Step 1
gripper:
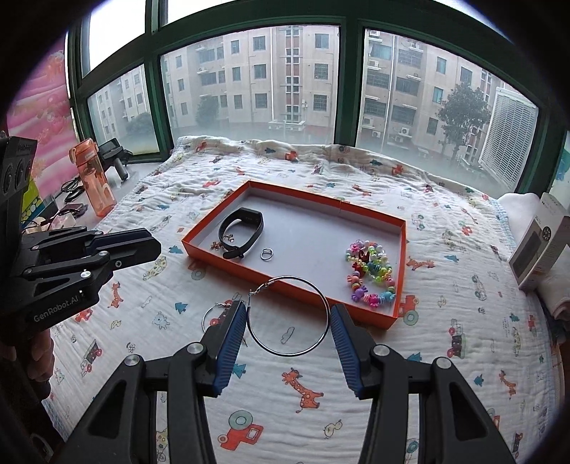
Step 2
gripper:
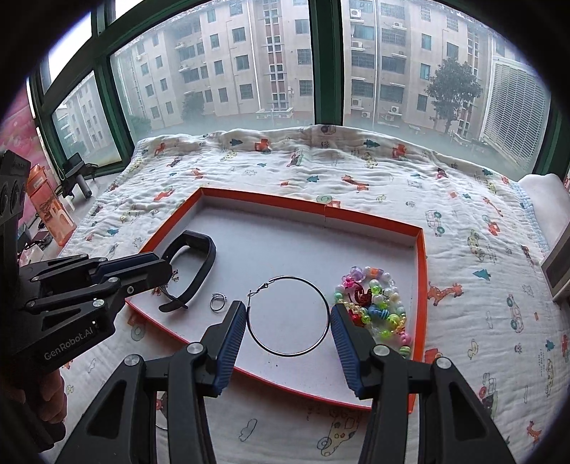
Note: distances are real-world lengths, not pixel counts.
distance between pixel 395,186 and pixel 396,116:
18.2 cm
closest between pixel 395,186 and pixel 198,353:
pixel 198,353
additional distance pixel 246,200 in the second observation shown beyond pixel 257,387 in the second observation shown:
14.8 cm
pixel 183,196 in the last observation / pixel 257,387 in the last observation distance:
31.0 cm
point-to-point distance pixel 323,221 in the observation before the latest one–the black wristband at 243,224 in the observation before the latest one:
13.2 cm
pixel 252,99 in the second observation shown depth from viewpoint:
41.7 cm
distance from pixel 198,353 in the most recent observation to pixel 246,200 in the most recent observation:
23.6 cm
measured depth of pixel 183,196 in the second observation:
34.2 cm
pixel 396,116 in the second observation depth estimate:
36.5 cm
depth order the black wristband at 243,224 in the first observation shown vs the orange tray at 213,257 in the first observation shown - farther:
the black wristband
